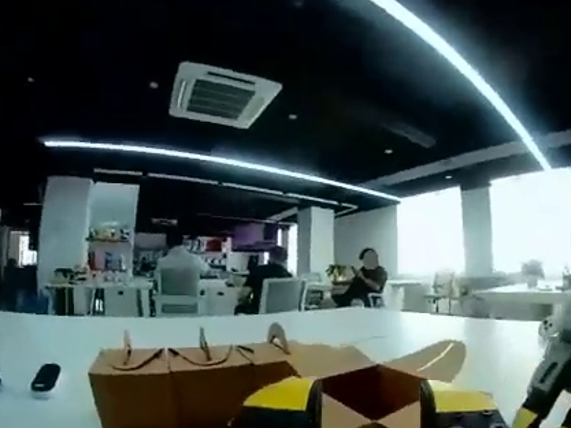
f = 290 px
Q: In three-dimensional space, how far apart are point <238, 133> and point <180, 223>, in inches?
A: They're about 116.7 in apart.
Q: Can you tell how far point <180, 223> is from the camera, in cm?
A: Approximately 572.6 cm.
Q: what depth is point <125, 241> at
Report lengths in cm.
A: I'd estimate 348.9 cm.
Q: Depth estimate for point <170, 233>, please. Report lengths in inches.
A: Around 220.4 in.
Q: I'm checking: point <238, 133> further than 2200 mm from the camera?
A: Yep.
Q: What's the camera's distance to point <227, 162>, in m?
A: About 4.021 m.
